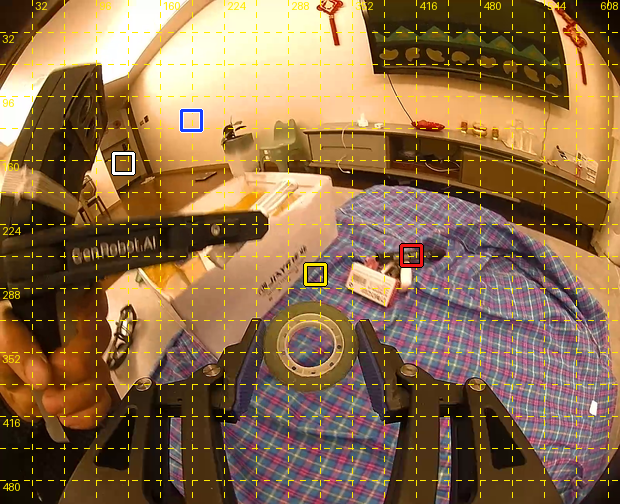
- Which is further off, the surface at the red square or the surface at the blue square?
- The surface at the blue square.
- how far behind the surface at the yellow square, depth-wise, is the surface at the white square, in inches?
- 132.1 in.
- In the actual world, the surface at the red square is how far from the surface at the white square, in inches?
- 230.6 in.
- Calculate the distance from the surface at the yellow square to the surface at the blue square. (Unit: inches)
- 135.2 in.
